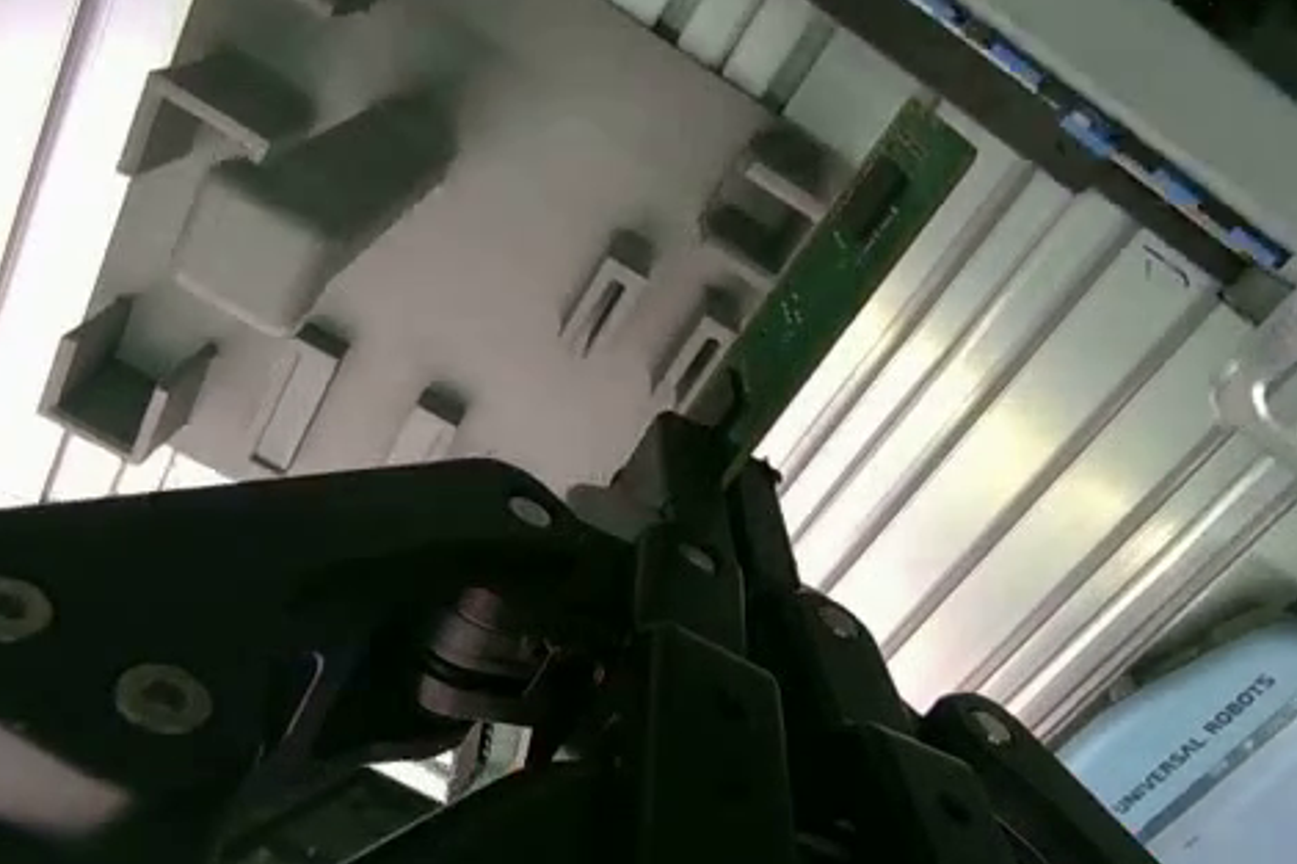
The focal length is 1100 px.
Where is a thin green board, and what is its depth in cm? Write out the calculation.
Position in the image: (920, 158)
Edges: (725, 425), (945, 125)
Size in the image = sqrt((945 - 725)^2 + (425 - 125)^2) = 372 px
Real size: about 5.3 cm
Distance from the camera = focal length * real size / size in the image = 1100 * 5.3 / 372 = 15.7 cm
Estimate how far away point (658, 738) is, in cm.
8.7
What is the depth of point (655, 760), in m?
0.084
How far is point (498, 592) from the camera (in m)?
0.110
